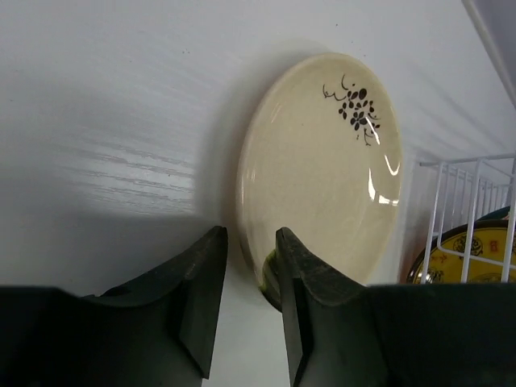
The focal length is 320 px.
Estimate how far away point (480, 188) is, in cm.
43.2
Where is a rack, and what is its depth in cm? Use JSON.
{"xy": [476, 185], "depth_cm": 26.6}
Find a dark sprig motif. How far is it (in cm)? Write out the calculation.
Position in the image: (357, 106)
Edge pixels: (343, 118), (367, 97)
Span in the image = sqrt((367 - 343)^2 + (118 - 97)^2) = 32 px
Physical span: about 2.1 cm
Distance from the camera = focal length * physical span / span in the image = 320 * 2.1 / 32 = 21.0 cm
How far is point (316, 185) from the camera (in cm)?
18.9
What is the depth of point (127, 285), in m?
0.081
